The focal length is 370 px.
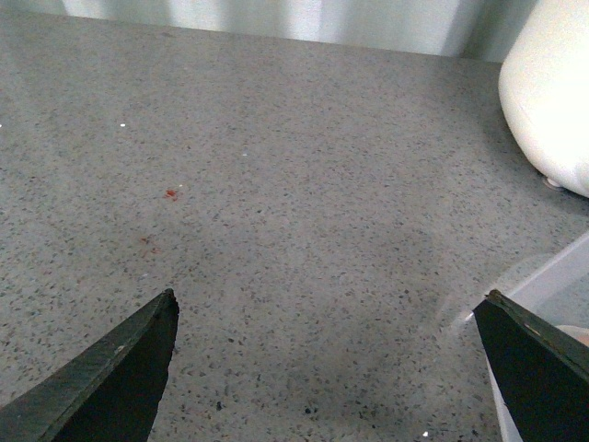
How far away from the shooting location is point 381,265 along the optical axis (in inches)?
9.25

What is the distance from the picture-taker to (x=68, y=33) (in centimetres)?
43.7

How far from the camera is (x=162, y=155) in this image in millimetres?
297

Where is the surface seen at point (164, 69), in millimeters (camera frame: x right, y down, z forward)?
(-139, -169, 392)

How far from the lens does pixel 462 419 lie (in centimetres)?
17.7

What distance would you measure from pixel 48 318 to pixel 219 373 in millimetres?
102

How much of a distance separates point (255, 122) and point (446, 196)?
177mm

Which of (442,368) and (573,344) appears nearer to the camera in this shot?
(573,344)

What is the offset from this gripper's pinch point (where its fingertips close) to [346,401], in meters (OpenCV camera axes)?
(0.017, 0.064, 0.078)

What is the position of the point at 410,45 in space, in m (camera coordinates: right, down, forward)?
(0.143, -0.221, 0.446)

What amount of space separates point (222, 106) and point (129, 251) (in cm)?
17.9

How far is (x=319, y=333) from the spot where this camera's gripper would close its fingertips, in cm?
10.8

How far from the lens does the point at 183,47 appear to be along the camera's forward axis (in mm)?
429

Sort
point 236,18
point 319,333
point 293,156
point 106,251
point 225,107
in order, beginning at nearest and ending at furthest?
point 319,333 → point 106,251 → point 293,156 → point 225,107 → point 236,18

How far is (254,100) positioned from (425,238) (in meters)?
0.21

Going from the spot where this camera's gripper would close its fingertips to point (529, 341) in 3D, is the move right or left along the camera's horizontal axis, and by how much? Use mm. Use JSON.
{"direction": "right", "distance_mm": 43}

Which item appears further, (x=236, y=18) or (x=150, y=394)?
(x=236, y=18)

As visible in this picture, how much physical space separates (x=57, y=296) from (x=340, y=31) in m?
0.41

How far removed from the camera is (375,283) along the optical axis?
226 millimetres

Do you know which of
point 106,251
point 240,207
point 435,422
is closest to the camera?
point 435,422

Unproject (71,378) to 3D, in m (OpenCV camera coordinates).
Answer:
(-0.040, 0.027, 0.066)

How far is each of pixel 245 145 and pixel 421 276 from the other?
176 millimetres

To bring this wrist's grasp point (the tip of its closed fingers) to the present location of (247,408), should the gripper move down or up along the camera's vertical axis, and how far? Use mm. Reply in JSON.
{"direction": "down", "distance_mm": 66}

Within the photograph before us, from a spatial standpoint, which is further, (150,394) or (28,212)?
(28,212)

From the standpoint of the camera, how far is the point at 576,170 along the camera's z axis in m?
0.25

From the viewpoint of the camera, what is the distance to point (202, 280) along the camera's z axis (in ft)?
0.73

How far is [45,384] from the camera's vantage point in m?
0.07
